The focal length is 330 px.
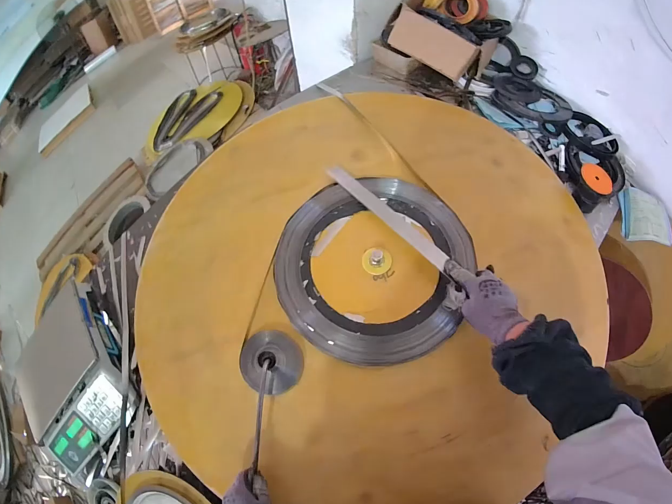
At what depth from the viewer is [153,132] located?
1981 millimetres

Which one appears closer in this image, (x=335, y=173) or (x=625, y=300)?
(x=335, y=173)

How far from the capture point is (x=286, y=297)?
554mm

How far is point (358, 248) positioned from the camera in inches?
23.05

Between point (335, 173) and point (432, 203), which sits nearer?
point (432, 203)

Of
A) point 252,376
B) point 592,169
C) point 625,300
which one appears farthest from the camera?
point 625,300

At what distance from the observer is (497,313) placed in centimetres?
40.5

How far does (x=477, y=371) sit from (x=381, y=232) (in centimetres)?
29.5

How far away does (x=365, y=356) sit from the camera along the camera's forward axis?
1.660ft

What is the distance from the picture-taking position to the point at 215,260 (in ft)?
2.026

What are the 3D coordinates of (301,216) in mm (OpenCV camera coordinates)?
(-65, -67, 623)

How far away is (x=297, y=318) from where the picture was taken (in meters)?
0.537

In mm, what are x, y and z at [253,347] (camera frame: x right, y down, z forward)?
(-137, 152, 514)

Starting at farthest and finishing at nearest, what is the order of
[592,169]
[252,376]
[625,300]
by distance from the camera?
1. [625,300]
2. [592,169]
3. [252,376]

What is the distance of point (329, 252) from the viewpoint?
1.934 ft

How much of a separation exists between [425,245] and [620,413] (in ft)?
1.335

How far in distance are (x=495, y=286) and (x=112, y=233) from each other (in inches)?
66.80

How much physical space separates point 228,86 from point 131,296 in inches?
74.14

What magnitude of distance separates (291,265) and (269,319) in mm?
100

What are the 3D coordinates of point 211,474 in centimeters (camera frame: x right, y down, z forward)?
(-23.2, 37.2, 45.3)

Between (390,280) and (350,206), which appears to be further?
(350,206)

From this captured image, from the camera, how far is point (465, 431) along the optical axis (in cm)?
42.6

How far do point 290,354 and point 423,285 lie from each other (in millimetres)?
248
